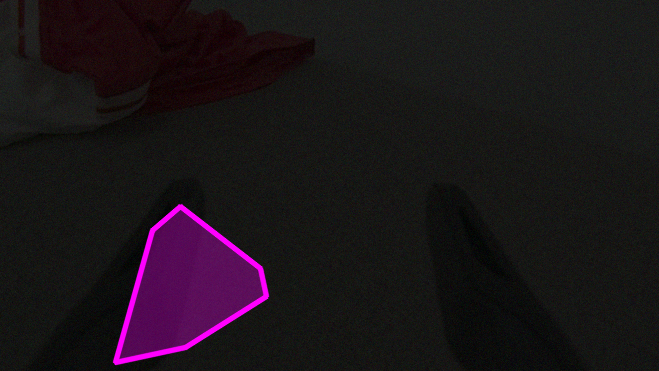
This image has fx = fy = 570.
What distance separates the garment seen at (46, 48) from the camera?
317 millimeters

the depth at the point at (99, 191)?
326 millimeters

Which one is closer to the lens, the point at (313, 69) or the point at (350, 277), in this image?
the point at (350, 277)

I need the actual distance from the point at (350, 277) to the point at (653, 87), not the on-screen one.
431 millimeters

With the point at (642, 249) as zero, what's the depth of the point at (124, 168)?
53 millimeters

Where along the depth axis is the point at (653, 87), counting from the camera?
544 millimeters

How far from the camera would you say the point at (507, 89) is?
641 millimeters

